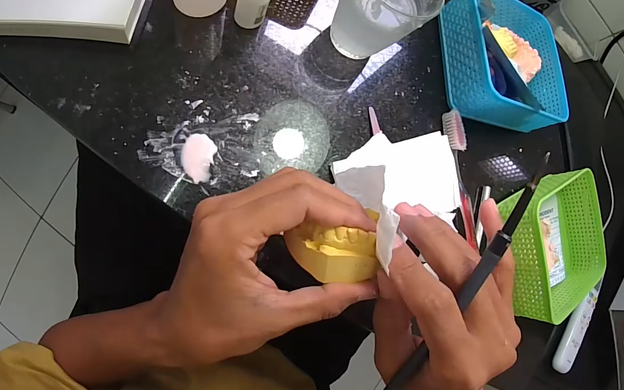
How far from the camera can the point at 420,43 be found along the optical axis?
31.5 centimetres

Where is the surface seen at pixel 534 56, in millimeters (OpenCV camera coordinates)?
(256, -156, 323)

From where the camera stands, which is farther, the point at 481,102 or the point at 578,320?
the point at 578,320

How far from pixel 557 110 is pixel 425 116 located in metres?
0.16

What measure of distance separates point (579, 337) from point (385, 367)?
42.1 centimetres

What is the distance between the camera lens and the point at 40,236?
794mm

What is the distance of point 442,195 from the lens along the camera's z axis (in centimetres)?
28.9

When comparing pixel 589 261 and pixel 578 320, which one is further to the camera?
pixel 578 320

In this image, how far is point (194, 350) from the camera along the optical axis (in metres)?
0.17

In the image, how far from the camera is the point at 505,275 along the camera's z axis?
177 mm

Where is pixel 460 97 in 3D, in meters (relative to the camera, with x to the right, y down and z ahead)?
(0.138, -0.089, 0.298)

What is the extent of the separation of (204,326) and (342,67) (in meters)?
0.23

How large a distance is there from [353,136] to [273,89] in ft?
0.25

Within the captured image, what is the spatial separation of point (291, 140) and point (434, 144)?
0.43 meters

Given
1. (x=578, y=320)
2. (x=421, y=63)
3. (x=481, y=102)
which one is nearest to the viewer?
(x=481, y=102)

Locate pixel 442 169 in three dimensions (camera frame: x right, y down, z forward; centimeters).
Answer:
(11.3, -2.1, 29.1)

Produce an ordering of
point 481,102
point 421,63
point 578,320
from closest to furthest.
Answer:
point 481,102 < point 421,63 < point 578,320

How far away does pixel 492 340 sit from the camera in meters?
0.15

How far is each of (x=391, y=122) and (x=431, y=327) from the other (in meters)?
0.20

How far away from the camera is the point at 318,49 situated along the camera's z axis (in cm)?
28.3

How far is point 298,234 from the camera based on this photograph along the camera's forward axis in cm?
18.6

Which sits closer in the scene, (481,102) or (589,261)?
(481,102)

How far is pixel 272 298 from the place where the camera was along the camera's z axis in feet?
0.56
